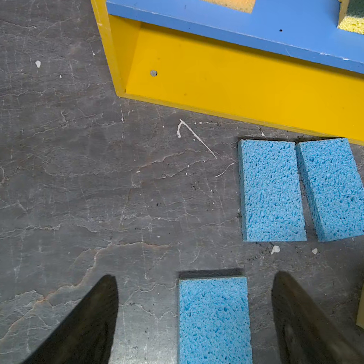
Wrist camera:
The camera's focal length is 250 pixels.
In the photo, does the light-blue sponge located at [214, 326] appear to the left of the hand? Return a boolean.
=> false
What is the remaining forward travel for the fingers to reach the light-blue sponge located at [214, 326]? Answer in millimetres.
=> 90 millimetres
